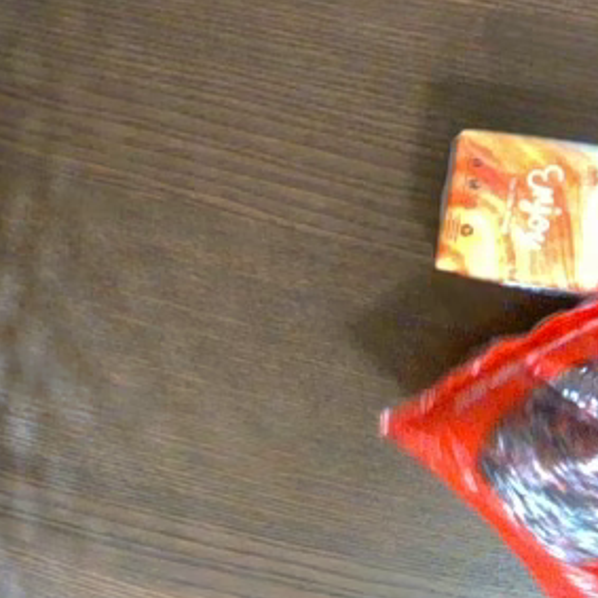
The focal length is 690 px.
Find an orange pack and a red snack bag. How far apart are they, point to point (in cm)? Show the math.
Orange pack: at (552, 199), depth ≈ 25.0 cm
Red snack bag: at (556, 408), depth ≈ 24.8 cm
Gap across the image ≈ 7.6 cm
Depth gap = 25.0 - 24.8 = 0.2 cm
Straight-line distance = √(gap across the image² + depth gap²) = √(7.6² + 0.2²) = 7.6 cm
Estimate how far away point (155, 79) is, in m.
0.294
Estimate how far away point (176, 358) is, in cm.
30.4
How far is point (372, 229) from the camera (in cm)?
28.7
